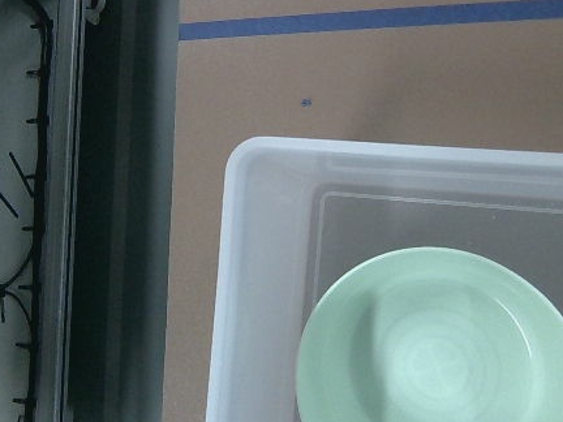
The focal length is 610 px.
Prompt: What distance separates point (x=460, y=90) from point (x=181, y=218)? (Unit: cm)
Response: around 16.4 centimeters

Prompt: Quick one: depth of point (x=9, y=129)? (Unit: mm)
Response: around 1232 millimeters

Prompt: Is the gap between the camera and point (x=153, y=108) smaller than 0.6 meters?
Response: no

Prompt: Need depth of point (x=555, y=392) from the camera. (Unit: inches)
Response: around 10.8 inches

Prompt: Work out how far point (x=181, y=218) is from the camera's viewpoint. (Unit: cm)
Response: around 34.3 centimeters

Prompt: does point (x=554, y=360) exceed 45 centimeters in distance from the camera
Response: no

